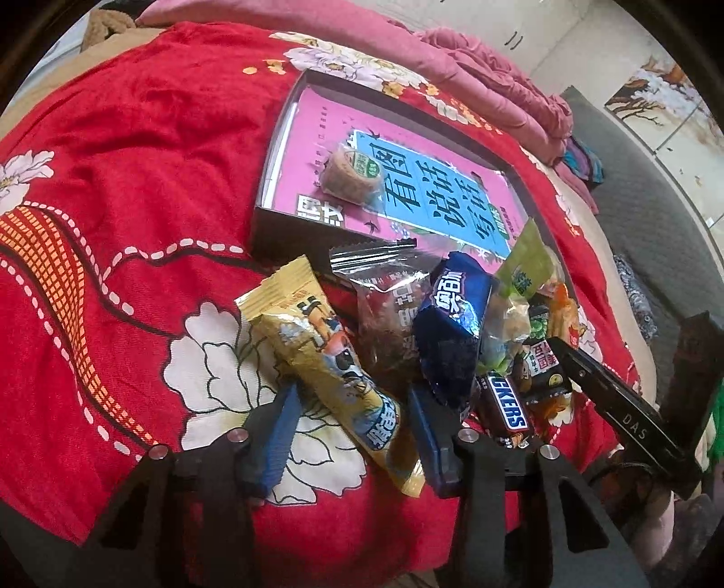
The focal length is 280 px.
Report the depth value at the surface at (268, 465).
Maybe 6.7 cm.
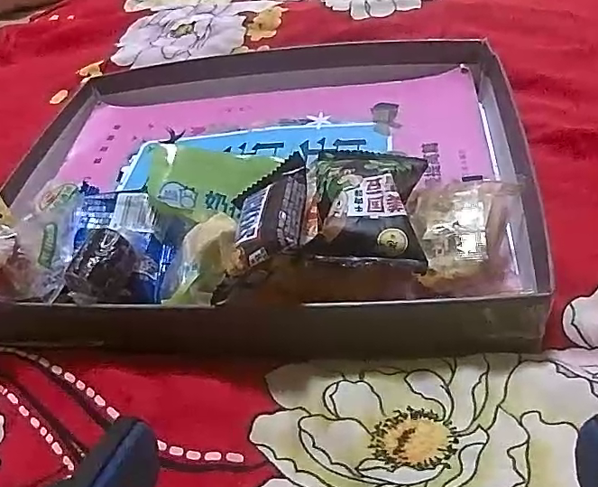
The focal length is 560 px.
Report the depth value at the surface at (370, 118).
Maybe 34.2 cm.
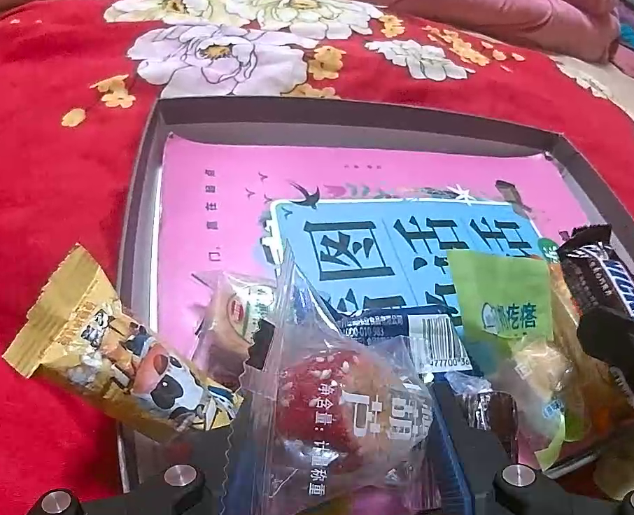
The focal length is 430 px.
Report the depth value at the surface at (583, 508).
Maybe 6.2 cm.
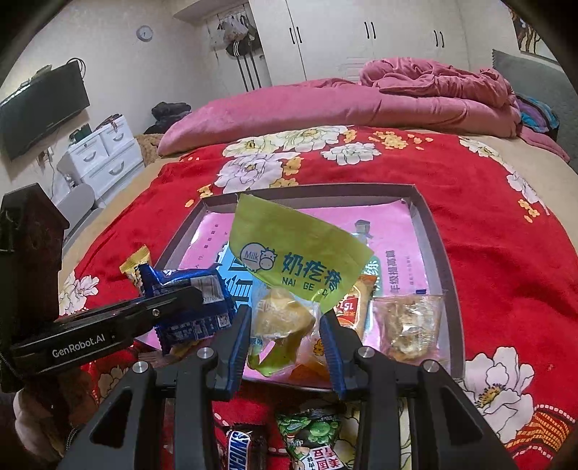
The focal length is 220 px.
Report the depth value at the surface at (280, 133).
Maybe 50.3 cm.
